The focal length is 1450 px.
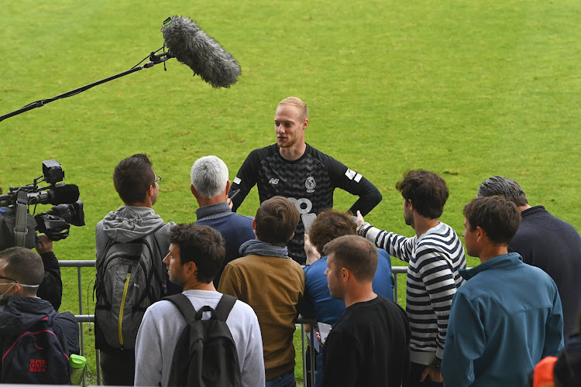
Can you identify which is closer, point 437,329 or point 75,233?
point 437,329

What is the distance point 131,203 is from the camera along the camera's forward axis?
642 centimetres

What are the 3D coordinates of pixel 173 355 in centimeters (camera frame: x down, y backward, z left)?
(55, -497, 40)

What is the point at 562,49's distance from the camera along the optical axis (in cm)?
2273

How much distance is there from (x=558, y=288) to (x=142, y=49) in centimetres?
1791

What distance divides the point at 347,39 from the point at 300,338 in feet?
46.8

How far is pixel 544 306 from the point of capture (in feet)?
17.7

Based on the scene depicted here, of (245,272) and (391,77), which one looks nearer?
(245,272)

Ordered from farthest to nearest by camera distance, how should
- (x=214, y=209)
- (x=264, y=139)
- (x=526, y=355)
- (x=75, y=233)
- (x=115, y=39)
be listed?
(x=115, y=39), (x=264, y=139), (x=75, y=233), (x=214, y=209), (x=526, y=355)

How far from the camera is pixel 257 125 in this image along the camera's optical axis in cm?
1969

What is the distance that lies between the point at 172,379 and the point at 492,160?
12706 millimetres

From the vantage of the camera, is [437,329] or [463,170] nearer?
[437,329]

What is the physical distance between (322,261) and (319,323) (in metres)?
0.26

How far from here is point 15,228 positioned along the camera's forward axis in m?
6.56

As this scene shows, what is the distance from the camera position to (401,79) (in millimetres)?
21797

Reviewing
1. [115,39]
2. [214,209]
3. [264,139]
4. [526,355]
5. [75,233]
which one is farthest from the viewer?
[115,39]

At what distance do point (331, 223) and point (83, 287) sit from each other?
276 inches

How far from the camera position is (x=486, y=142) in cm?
1814

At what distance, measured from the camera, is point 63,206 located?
6.97m

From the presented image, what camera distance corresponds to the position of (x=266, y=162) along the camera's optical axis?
8.69 meters

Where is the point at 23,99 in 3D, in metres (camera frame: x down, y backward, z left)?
(-1.37, -21.17, 3.89)

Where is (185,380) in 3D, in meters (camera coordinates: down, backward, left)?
(0.63, -4.92, 0.36)

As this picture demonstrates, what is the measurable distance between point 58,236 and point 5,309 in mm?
954
